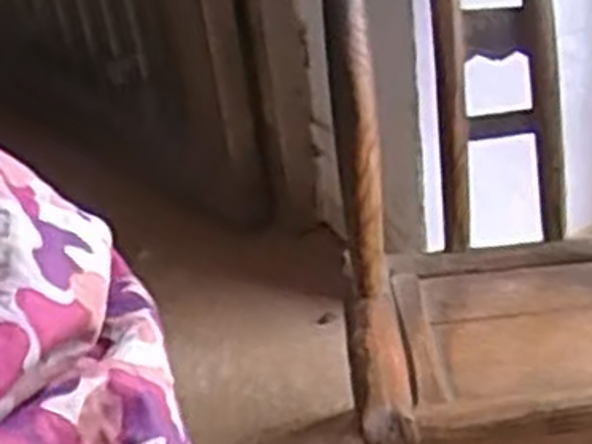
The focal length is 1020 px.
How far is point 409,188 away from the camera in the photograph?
3.838 ft

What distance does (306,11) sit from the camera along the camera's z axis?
1217mm

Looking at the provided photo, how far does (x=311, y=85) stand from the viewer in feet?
4.211

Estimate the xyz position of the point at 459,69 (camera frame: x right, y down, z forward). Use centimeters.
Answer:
(15.7, -14.6, 96.0)

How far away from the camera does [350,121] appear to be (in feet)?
3.012

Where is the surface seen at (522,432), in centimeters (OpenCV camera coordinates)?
(18.9, 17.4, 83.3)

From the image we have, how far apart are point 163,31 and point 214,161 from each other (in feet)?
0.859

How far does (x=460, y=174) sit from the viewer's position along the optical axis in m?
0.994

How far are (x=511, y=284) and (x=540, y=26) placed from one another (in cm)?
25.0

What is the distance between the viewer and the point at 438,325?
944mm

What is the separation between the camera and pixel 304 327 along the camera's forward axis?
1.269 metres

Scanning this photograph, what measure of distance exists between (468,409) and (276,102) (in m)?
0.615

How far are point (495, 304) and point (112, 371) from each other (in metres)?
0.708

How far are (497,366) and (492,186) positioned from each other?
34.2cm

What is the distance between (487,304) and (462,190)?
0.122 metres

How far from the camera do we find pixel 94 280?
305 mm

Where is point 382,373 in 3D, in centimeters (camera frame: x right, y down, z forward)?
(7.5, 12.7, 86.0)

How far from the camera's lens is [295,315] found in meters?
1.289
